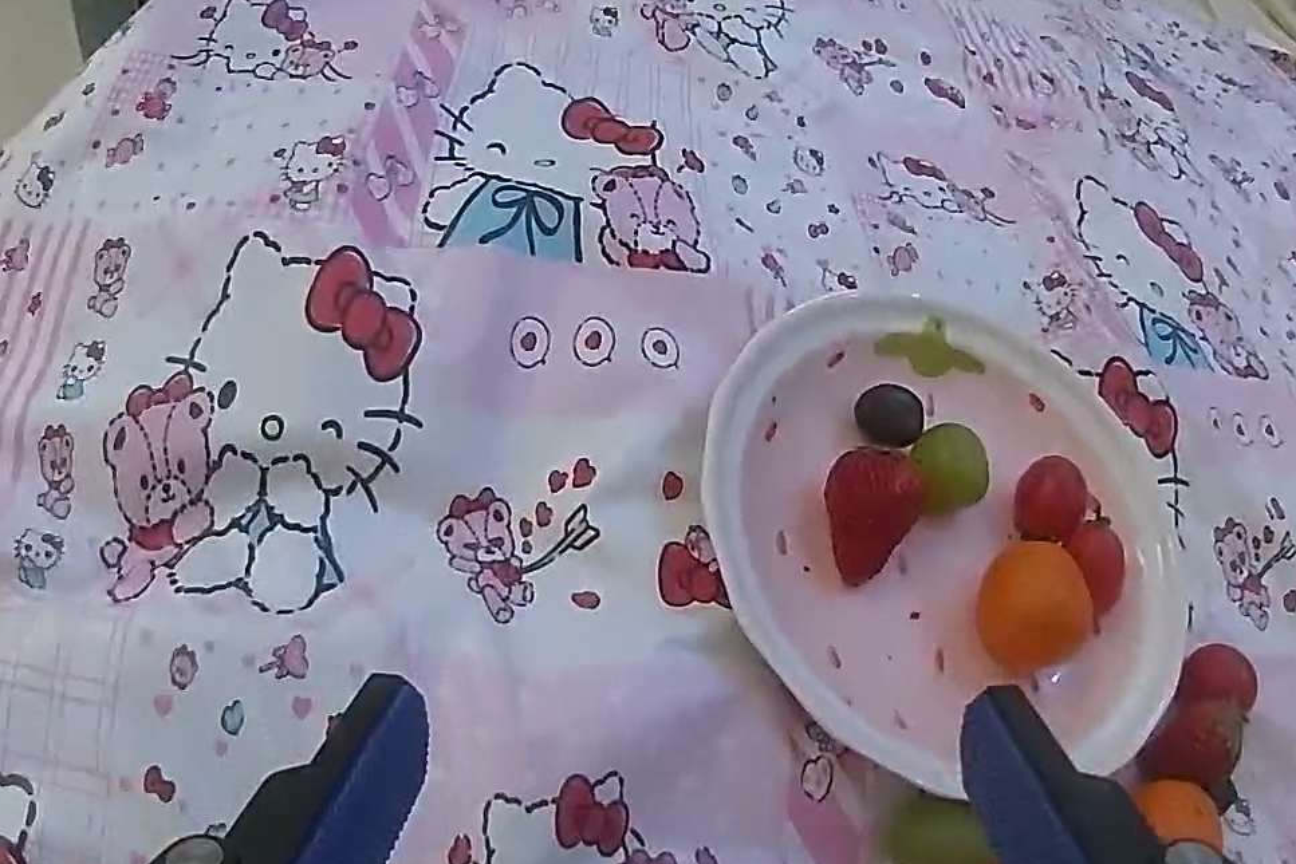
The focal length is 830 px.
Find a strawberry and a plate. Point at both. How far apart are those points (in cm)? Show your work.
Strawberry: at (875, 488), depth: about 26.5 cm
Plate: at (883, 663), depth: about 26.3 cm
Gap across the image: about 5.8 cm
Depth gap = 26.5 - 26.3 = 0.2 cm
Total distance = sqrt(gap across the image^2 + depth gap^2) = sqrt(5.8^2 + 0.2^2) = 5.8 cm
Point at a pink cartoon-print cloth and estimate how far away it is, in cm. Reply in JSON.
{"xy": [318, 354], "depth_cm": 23.8}
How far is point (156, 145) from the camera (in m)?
0.245
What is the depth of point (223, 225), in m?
0.241
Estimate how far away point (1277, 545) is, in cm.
32.3
